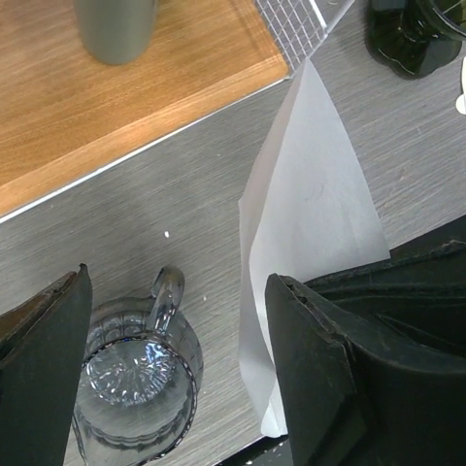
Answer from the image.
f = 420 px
| TCP to the green tumbler at [116, 21] along tool axis | 20.8 centimetres |
| the green tumbler at [116, 21] L-R distance from jaws | 4.5 centimetres left |
